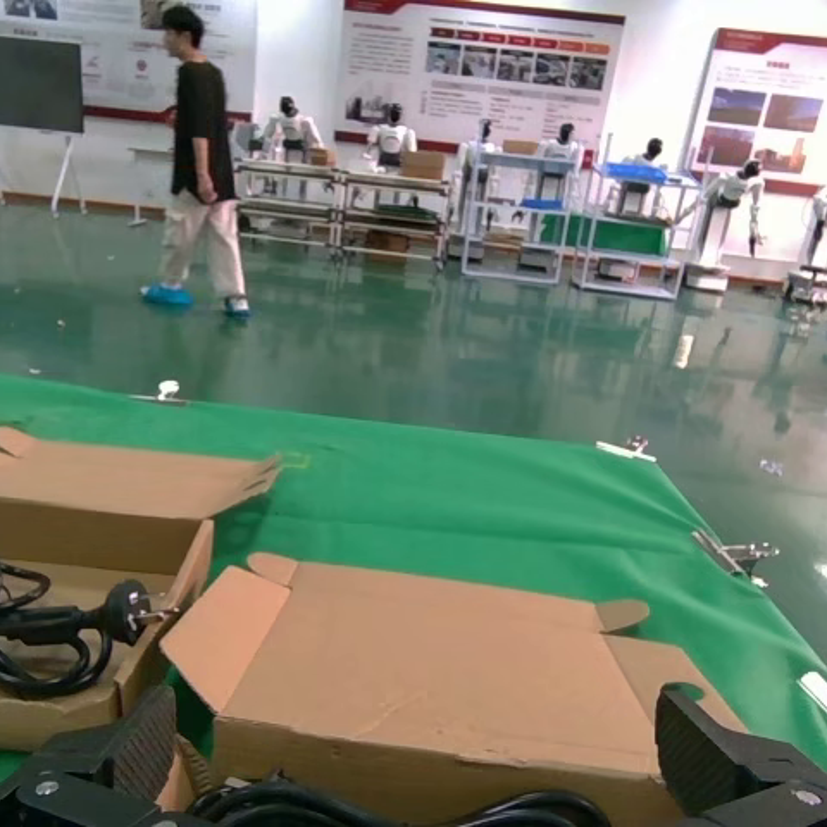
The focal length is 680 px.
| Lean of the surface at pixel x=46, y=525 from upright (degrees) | 6 |
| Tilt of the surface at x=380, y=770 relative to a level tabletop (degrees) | 75 |
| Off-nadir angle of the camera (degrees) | 70 |
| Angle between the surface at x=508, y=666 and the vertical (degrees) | 82 |
